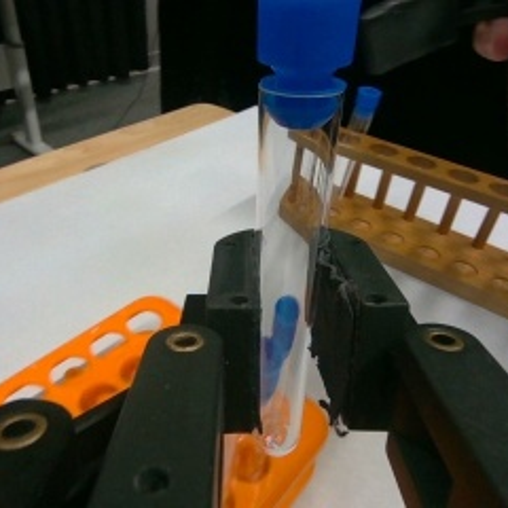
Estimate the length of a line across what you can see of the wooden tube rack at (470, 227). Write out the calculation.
Real span: about 8.9 cm
Endpoints: (450, 290), (488, 176)
Apparent span = sqrt((488 - 450)^2 + (290 - 176)^2) = 120 px
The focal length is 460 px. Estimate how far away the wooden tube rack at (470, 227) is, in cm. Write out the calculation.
Distance from the camera = focal length * real span / apparent span = 460 * 8.9 / 120 = 34.1 cm
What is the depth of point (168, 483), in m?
0.048
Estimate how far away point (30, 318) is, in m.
0.302
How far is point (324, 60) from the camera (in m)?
0.061
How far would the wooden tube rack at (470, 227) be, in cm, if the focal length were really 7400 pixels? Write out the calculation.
Distance from the camera = focal length * real span / apparent span = 7400 * 8.9 / 120 = 548.8 cm
